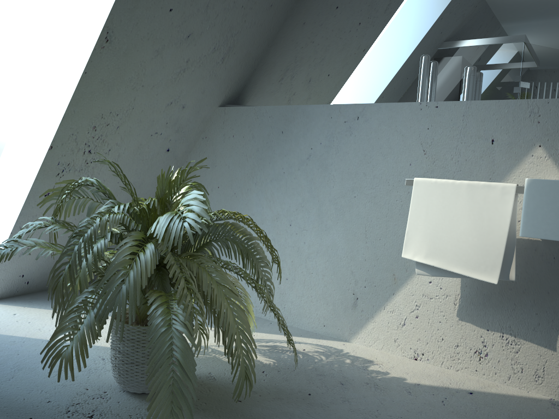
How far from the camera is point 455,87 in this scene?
2.29 meters

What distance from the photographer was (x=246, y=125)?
2.85 m

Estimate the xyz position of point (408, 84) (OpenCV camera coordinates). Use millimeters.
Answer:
(642, -623, 2418)

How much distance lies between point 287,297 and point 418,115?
47.3 inches

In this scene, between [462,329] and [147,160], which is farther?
[147,160]

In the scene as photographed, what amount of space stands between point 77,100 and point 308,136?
116cm

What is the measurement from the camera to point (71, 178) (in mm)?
2584

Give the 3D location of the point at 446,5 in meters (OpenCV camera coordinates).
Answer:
(0.80, -0.97, 2.30)

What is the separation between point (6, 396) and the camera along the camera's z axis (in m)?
1.73

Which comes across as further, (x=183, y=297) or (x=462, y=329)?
(x=462, y=329)

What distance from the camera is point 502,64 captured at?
2.17 m

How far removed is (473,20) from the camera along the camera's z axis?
2.24 meters

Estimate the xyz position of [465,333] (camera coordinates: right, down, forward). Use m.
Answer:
(0.84, 0.56, 2.19)

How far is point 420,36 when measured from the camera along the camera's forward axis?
2375 millimetres

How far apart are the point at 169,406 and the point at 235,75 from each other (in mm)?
2052

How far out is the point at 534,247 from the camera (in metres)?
2.02

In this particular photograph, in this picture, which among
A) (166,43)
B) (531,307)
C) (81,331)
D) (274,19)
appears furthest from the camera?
(274,19)

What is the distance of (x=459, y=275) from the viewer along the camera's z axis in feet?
6.65

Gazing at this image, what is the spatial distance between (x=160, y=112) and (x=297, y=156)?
2.62 feet

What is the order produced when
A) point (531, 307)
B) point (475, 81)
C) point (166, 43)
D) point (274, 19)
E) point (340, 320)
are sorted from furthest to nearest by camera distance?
point (274, 19) → point (340, 320) → point (166, 43) → point (475, 81) → point (531, 307)

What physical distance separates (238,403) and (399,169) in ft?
4.22

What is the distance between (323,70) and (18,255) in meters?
2.01

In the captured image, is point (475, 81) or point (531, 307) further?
point (475, 81)
